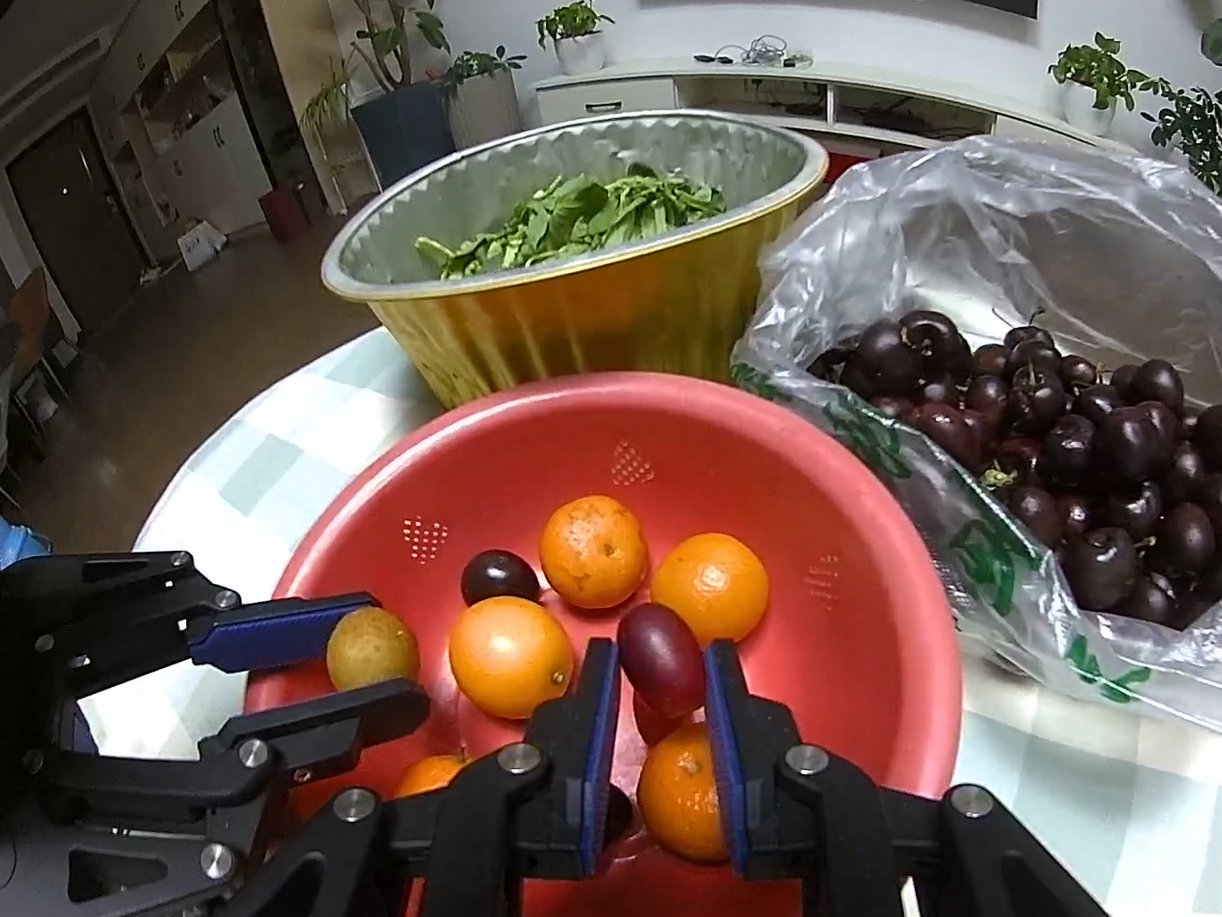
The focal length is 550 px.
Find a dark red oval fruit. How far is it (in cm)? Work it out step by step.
Position in the image: (660, 657)
Opposite edges: (636, 607), (689, 713)
Apparent span = √((689 − 636)² + (713 − 607)²) = 119 px
True span ≈ 2.7 cm
Distance = focal length × true span ÷ apparent span = 550 × 2.7 ÷ 119 = 12.5 cm
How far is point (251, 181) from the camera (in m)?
2.038
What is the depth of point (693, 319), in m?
0.196
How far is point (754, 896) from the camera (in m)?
0.105
